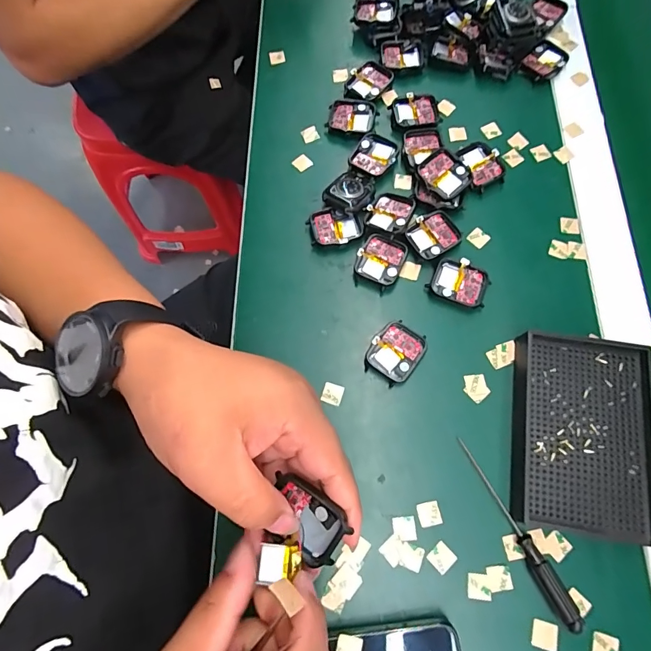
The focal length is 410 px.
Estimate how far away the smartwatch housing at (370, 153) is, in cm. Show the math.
Endpoints: (358, 142), (397, 161)
Physical size ≈ 4.0 cm
Size in the image = sqrt((397 - 358)^2 + (161 - 142)^2) = 43 px
Distance from the camera = focal length * physical size / size in the image = 410 * 4.0 / 43 = 38.1 cm
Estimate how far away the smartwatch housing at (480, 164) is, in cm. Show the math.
Endpoints: (472, 143), (492, 185)
Physical size ≈ 4.2 cm
Size in the image = sqrt((492 - 472)^2 + (185 - 143)^2) = 47 px
Distance from the camera = focal length * physical size / size in the image = 410 * 4.2 / 47 = 36.6 cm
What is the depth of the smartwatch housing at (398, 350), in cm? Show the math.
Endpoints: (423, 337), (390, 387)
Physical size ≈ 4.8 cm
Size in the image = sqrt((423 - 390)^2 + (387 - 337)^2) = 60 px
Distance from the camera = focal length * physical size / size in the image = 410 * 4.8 / 60 = 32.8 cm
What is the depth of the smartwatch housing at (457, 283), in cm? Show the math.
Endpoints: (434, 271), (485, 291)
Physical size ≈ 4.6 cm
Size in the image = sqrt((485 - 434)^2 + (291 - 271)^2) = 55 px
Distance from the camera = focal length * physical size / size in the image = 410 * 4.6 / 55 = 34.3 cm
